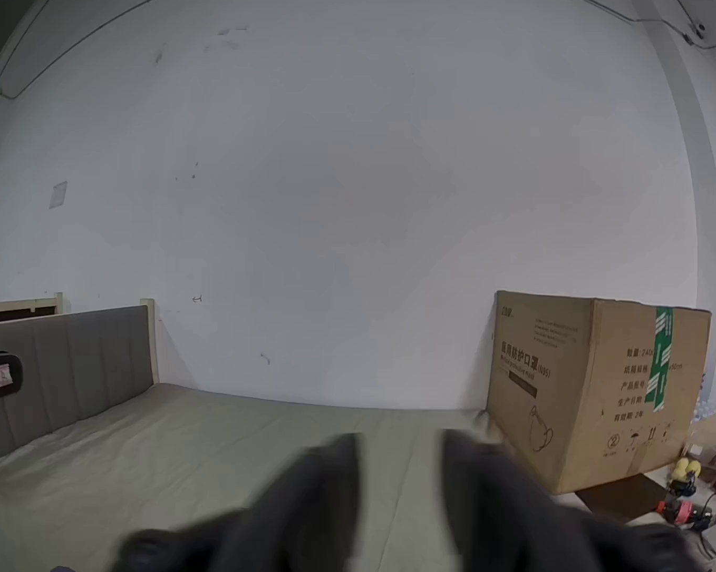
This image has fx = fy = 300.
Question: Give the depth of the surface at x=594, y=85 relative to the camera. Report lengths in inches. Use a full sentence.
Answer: Relative to the camera, the surface at x=594, y=85 sits at a depth of 40.5 inches.

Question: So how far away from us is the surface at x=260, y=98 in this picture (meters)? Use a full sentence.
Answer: Looking through the camera, the surface at x=260, y=98 is about 1.187 meters away.

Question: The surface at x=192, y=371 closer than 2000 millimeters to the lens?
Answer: Yes.

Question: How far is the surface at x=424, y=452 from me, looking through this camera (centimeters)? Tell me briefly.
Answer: The surface at x=424, y=452 is at a depth of 77.6 centimeters.

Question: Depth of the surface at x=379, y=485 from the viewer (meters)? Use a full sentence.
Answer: From the viewpoint of this photo, the surface at x=379, y=485 is 0.620 meters away.

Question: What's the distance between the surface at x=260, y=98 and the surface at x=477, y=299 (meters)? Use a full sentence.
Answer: A straight line from the surface at x=260, y=98 to the surface at x=477, y=299 would be 1.319 meters long.

